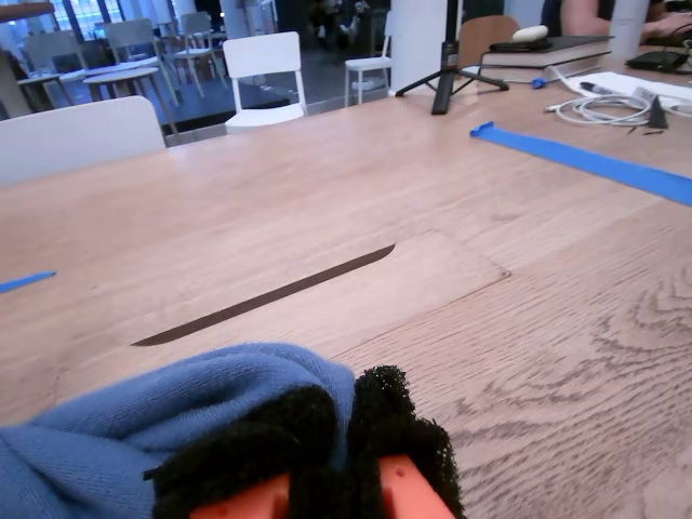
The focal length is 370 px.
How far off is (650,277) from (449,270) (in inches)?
4.84

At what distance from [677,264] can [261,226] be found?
12.75 inches

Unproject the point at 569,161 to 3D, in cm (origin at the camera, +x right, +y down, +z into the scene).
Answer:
(29.0, -11.1, 42.1)

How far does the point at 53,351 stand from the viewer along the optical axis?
0.777 ft

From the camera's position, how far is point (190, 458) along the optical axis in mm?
73

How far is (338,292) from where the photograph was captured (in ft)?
0.849

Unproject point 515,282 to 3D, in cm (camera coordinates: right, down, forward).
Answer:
(13.3, 1.6, 24.5)

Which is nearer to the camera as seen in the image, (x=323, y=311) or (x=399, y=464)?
(x=399, y=464)

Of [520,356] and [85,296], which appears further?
[85,296]

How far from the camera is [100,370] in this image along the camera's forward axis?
8.53 inches

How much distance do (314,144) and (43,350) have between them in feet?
1.621

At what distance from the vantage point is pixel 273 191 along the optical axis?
44.9cm

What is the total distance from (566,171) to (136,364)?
0.450m

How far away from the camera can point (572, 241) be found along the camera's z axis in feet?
0.919

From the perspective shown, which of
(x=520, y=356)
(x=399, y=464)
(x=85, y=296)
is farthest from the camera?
(x=85, y=296)

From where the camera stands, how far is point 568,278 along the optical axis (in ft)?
0.797

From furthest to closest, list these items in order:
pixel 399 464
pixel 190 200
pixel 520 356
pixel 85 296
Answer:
pixel 190 200 > pixel 85 296 > pixel 520 356 > pixel 399 464

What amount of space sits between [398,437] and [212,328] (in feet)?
0.597

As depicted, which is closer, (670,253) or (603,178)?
(670,253)

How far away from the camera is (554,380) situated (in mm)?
180

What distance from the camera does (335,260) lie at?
0.294m

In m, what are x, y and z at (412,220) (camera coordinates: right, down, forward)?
(0.091, -0.036, 0.343)

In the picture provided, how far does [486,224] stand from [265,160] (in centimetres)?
36.2
